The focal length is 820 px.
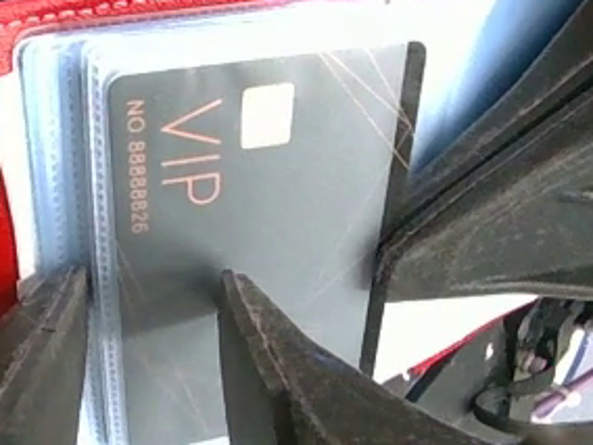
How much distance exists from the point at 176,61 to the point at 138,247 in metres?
0.04

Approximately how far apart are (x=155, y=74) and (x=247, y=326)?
0.04 m

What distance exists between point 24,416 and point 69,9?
7.4 cm

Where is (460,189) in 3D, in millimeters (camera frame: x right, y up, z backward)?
(30, 6, -159)

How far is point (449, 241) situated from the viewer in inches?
6.09

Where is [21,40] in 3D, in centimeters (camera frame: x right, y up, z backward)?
(-4.3, 2.8, -12.2)

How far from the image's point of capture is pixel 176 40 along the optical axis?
12.8 centimetres

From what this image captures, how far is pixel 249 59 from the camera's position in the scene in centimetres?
13.3

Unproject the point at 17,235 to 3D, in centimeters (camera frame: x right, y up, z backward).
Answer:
(-4.8, -0.2, -13.5)

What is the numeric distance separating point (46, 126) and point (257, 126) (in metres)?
0.04

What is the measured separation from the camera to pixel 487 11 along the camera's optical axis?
0.509 ft

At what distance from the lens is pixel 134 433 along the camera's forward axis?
6.53 inches

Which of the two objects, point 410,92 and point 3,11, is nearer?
point 3,11

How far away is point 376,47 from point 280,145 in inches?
0.91

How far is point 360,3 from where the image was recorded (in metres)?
0.14

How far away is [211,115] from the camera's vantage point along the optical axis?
135mm

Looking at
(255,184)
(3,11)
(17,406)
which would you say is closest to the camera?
(17,406)

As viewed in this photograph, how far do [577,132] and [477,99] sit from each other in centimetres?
2.1

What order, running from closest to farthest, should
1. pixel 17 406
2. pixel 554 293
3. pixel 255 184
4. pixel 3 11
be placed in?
pixel 17 406
pixel 3 11
pixel 255 184
pixel 554 293

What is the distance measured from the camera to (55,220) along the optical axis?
5.43 inches

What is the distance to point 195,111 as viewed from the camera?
13.4 centimetres

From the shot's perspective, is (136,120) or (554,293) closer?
(136,120)

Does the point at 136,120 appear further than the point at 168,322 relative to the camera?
No
